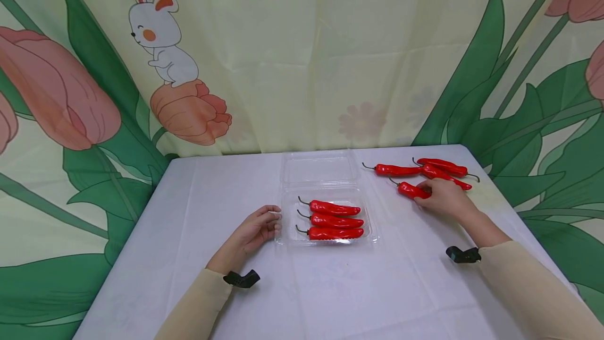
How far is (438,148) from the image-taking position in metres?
0.72

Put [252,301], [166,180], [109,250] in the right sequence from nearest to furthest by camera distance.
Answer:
1. [252,301]
2. [109,250]
3. [166,180]

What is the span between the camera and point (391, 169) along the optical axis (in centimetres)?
63.4

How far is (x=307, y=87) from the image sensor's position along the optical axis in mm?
577

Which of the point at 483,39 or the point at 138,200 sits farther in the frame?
the point at 138,200

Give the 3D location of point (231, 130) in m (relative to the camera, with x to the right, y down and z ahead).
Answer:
(-0.221, -0.146, 0.724)

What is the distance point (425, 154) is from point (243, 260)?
2.086 ft

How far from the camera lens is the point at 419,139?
745 millimetres

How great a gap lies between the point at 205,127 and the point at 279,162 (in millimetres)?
265

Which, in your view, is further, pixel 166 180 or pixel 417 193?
pixel 166 180

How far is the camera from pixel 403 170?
632 mm

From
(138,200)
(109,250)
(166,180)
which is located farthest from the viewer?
(166,180)

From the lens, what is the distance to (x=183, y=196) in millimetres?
672

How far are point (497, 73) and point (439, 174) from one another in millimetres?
302

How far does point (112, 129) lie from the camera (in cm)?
56.7

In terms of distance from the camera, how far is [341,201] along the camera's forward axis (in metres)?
0.62

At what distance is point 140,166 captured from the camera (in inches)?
26.33

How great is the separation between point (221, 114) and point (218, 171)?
198mm

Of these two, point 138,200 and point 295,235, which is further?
point 138,200

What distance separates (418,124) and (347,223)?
43.7cm

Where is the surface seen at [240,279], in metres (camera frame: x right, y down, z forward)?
(-0.115, 0.238, 0.433)

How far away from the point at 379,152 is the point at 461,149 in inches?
10.32

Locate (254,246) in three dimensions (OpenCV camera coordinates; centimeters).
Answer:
(-10.3, 19.3, 50.7)
